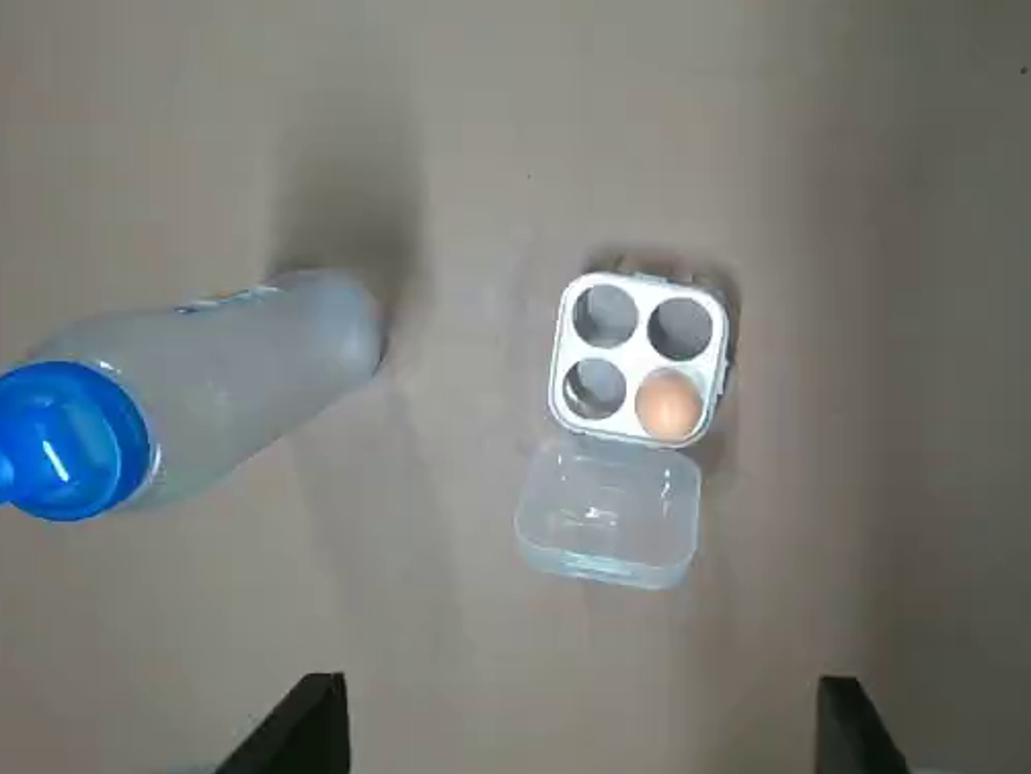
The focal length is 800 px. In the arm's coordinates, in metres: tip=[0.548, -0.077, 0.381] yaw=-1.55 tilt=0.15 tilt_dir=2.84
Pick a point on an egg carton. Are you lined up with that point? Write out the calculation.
Egg carton: pixel (629, 327)
Going straight down, the gripper lands at: (652, 361)
Gap right in the image ≈ -0.016 m
Gap up in the image ≈ 0.019 m
Image right, in the arm's axes = (cos(yaw), sin(yaw)) = (cos(-1.55), sin(-1.55)) = (0.021, -1.000)
Image up, in the arm's axes = (-sin(yaw), cos(yaw)) = (1.000, 0.021)
Move = gap right · image right + gap up · image up = -0.016 · (0.021, -1.000) + 0.019 · (1.000, 0.021) = (0.019, 0.016) m
Target = tip + move = (0.548, -0.077) + (0.019, 0.016) = (0.567, -0.061) m
Distance to move = √(0.019² + 0.016²) = 0.025 m
Lined up (within 0.02 m)? 0.025 ≥ 0.02, so no
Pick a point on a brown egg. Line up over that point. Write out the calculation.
Brown egg: pixel (670, 407)
Going straight down, the gripper lands at: (652, 361)
Gap right in the image ≈ 0.012 m
Gap up in the image ≈ -0.023 m
Image right, in the arm's axes = (cos(yaw), sin(yaw)) = (cos(-1.55), sin(-1.55)) = (0.021, -1.000)
Image up, in the arm's axes = (-sin(yaw), cos(yaw)) = (1.000, 0.021)
Move = gap right · image right + gap up · image up = 0.012 · (0.021, -1.000) + (-0.023) · (1.000, 0.021) = (-0.023, -0.012) m
Target = tip + move = (0.548, -0.077) + (-0.023, -0.012) = (0.525, -0.089) m
Distance to move = √((-0.023)² + (-0.012)²) = 0.026 m
Lined up before the move (within 0.02 m)? 0.026 ≥ 0.02, so no
